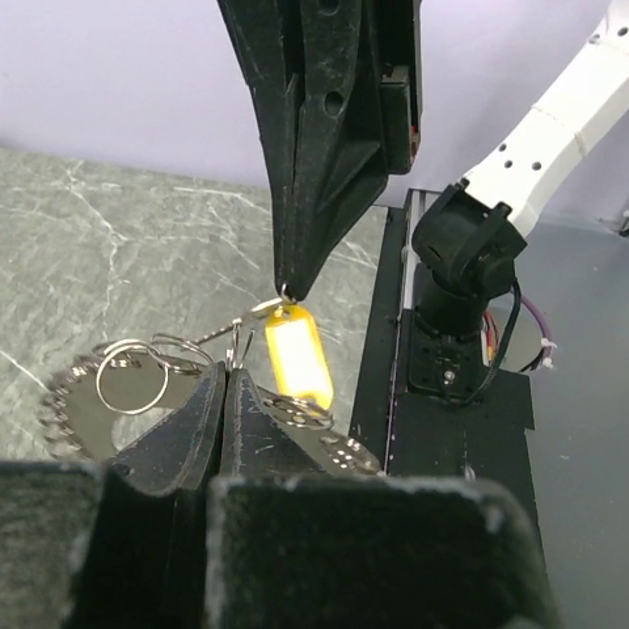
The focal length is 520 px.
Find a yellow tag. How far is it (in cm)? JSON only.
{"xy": [295, 347], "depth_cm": 21.2}
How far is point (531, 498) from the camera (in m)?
0.40
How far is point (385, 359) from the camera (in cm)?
51.8
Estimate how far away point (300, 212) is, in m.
0.21
